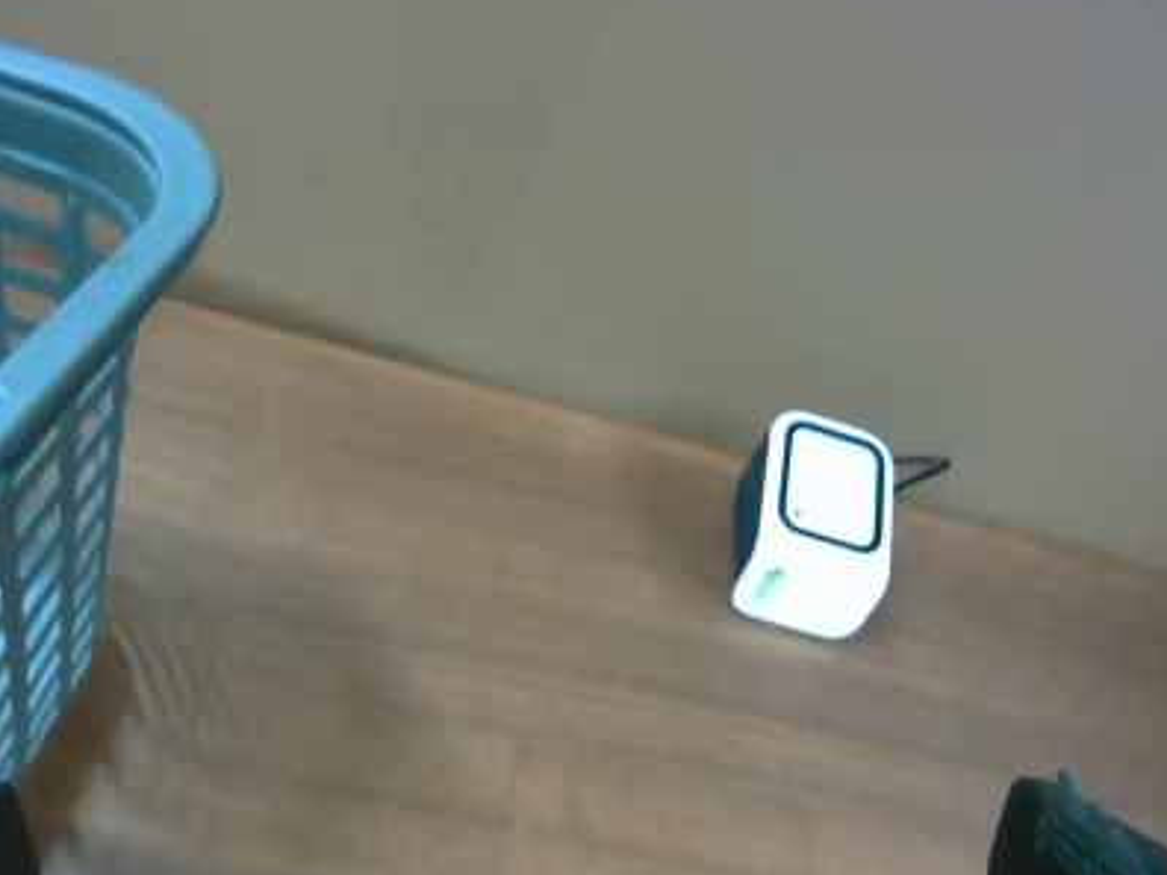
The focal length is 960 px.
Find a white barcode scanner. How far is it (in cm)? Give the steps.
Location: (814, 531)
Edge pixels: (804, 633), (824, 416)
Size in the image = √((824 - 804)² + (633 - 416)²) = 218 px
Physical size ≈ 14.3 cm
Depth = focal length × physical size / size in the image = 960 × 14.3 / 218 = 63.0 cm
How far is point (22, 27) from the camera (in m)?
0.563
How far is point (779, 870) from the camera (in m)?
0.509
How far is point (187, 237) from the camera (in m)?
0.283
